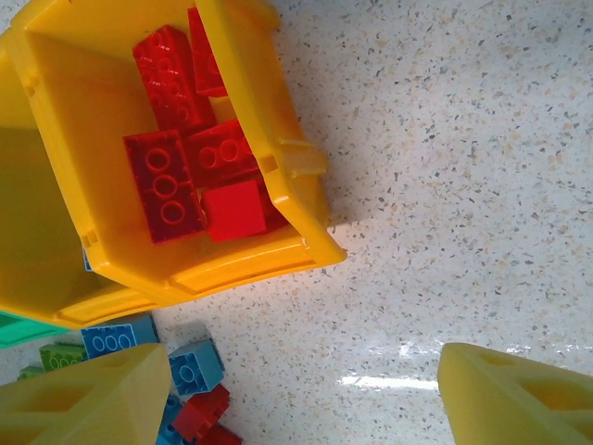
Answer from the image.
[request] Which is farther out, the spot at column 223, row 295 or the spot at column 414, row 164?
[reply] The spot at column 223, row 295
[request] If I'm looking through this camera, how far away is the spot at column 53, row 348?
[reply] About 351 millimetres
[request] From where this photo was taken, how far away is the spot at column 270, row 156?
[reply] About 149 millimetres
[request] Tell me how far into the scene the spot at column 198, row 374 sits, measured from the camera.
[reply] About 271 millimetres
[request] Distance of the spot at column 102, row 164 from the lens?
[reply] About 204 millimetres
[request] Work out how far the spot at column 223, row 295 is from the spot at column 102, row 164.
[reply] About 121 millimetres
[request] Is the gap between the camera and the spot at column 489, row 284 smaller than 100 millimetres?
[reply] No
